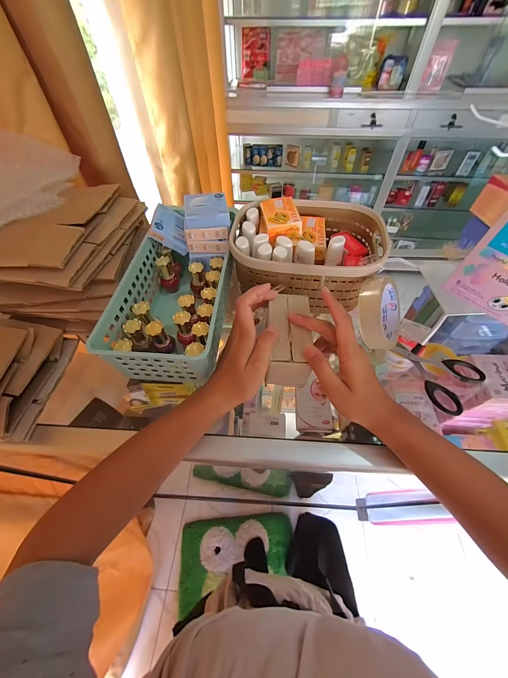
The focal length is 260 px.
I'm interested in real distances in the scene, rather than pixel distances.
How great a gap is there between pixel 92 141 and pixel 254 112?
50.23 inches

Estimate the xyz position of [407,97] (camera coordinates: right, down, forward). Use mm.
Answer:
(760, -1188, 1263)

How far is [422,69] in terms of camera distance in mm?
1176

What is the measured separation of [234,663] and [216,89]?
1488 mm

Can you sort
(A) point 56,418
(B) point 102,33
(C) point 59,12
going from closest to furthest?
(C) point 59,12
(A) point 56,418
(B) point 102,33

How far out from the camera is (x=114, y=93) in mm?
885

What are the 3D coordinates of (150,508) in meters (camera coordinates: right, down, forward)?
(-0.456, 0.745, 1.127)

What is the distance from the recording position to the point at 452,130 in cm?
124.1

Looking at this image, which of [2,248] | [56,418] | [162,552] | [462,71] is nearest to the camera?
[2,248]

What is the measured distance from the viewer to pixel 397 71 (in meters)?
1.242

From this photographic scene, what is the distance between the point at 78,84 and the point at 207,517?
1374 mm

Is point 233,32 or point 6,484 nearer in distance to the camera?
point 6,484

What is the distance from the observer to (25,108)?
0.404 metres

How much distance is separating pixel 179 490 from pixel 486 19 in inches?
97.94

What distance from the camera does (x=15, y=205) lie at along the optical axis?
36.9cm

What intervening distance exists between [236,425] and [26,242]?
44.3cm

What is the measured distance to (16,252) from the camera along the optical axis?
34.4cm

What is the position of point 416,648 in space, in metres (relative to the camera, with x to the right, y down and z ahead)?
(0.565, 1.069, 0.887)

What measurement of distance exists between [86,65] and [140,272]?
1.251 ft

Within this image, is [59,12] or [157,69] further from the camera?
[157,69]

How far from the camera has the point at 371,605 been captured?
0.977 m

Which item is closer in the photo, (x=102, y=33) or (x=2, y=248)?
(x=2, y=248)

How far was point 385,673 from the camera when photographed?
182 millimetres
